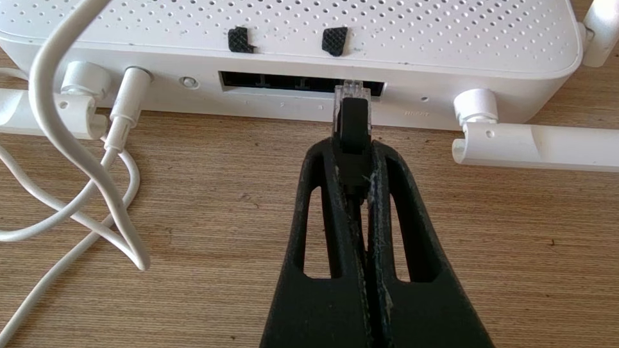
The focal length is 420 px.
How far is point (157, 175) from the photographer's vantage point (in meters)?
0.166

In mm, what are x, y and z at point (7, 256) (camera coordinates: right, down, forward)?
(-110, 30, 148)

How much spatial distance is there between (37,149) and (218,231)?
86 mm

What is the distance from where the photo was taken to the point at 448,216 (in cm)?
15.7

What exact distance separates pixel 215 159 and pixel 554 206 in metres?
0.137

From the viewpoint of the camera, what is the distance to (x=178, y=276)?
0.147m

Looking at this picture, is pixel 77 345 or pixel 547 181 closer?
pixel 77 345

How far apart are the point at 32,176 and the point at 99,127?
0.038 meters

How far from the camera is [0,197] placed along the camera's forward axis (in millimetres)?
159

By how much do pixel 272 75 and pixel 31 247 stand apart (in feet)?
0.362

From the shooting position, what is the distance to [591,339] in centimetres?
13.3

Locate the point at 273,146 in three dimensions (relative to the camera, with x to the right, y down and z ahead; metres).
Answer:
(-0.015, -0.012, 0.172)

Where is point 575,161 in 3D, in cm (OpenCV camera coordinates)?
(9.8, -0.5, 14.7)

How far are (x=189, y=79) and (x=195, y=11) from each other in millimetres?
26

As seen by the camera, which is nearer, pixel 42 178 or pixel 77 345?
pixel 77 345

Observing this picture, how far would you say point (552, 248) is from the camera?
149 millimetres

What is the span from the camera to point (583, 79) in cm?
19.2

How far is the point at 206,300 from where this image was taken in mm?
142

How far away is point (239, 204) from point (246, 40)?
61 mm

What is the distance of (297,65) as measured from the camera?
14.9 centimetres
